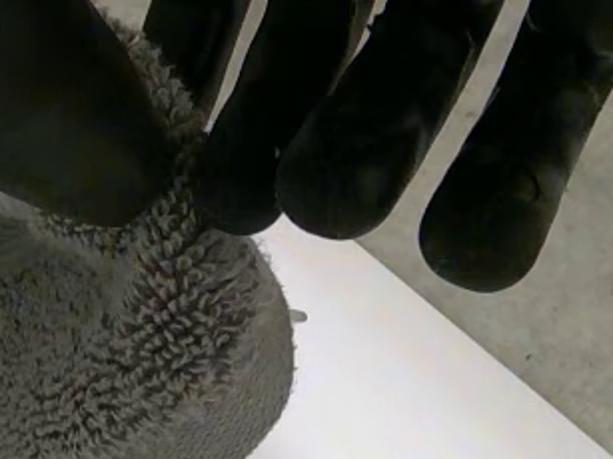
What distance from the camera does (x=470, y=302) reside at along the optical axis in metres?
0.664

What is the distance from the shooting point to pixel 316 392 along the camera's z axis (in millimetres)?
385

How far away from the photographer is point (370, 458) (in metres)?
0.359

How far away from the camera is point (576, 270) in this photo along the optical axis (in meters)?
0.636

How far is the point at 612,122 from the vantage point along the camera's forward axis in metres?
0.622

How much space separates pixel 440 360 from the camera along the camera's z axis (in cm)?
55.8

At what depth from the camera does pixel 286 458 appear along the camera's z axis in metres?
0.311

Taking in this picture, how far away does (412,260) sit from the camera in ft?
2.217

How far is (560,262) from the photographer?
0.640 m
